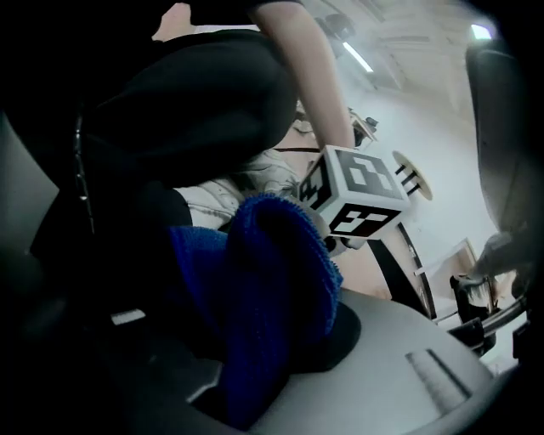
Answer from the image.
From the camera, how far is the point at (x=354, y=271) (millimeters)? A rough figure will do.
314 mm

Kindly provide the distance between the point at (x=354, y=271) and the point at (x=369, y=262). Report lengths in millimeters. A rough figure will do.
109 mm

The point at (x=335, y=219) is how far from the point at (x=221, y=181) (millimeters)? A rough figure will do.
126 mm

